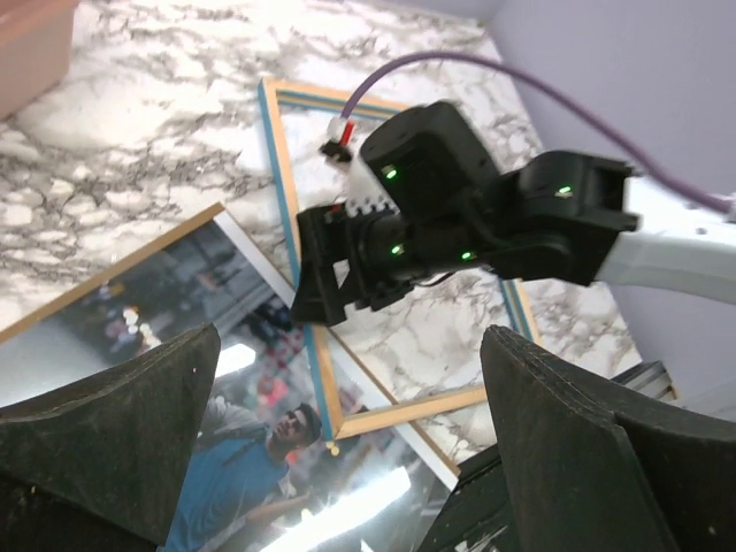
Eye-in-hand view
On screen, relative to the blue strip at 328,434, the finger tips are higher.
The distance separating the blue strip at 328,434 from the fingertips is 0.32 m.
